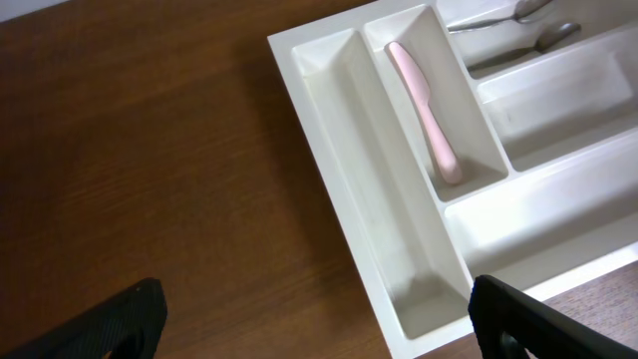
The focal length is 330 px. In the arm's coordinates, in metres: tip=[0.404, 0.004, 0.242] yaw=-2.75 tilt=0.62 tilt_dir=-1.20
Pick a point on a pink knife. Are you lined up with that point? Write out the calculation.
Pink knife: at (411, 73)
Going straight down, the gripper lands at: (315, 251)
Error right in the image ≈ 0.108 m
Error up in the image ≈ 0.201 m
Image right, in the arm's axes = (cos(yaw), sin(yaw)) = (cos(-2.75), sin(-2.75)) = (-0.924, -0.382)
Image up, in the arm's axes = (-sin(yaw), cos(yaw)) = (0.382, -0.924)
Move = error right · image right + error up · image up = 0.108 · (-0.924, -0.382) + 0.201 · (0.382, -0.924) = (-0.023, -0.227) m
Target = tip + move = (0.404, 0.004) + (-0.023, -0.227) = (0.381, -0.223) m
Length of the move = √((-0.023)² + (-0.227)²) = 0.228 m
Lined up (within 0.02 m)? 0.228 ≥ 0.02, so no
